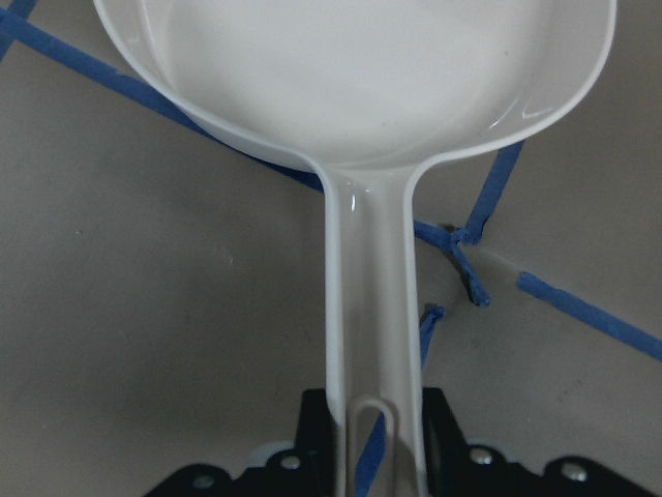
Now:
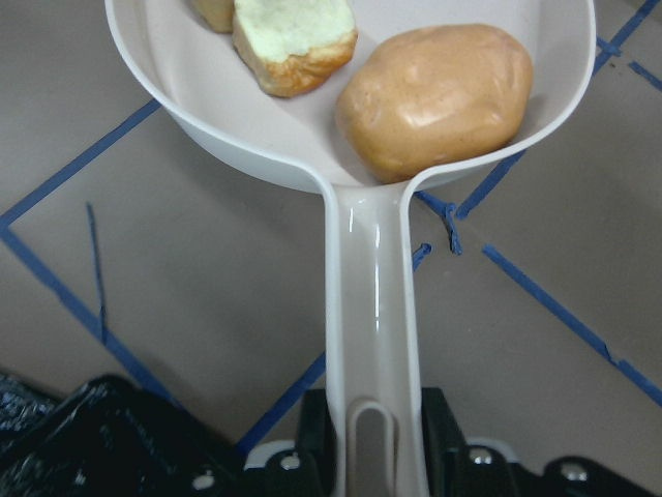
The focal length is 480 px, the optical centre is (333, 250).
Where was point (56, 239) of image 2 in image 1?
out of view
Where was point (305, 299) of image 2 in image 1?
hidden
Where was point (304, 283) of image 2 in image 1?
[264, 434]
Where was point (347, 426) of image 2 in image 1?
moved
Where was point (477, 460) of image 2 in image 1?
on the gripper
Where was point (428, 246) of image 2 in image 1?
[438, 310]
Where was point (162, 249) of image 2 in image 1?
[17, 457]
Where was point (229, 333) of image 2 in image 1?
out of view
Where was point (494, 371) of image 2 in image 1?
hidden
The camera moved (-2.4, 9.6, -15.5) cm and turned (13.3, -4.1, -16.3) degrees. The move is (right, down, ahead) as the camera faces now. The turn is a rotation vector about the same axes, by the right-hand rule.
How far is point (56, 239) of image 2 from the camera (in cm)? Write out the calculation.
Match in image 1: out of view, so can't triangulate
Depth by eye: about 34.4 cm
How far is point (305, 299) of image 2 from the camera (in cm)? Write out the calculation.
Match in image 1: hidden, so can't triangulate
Depth by eye: about 34.6 cm
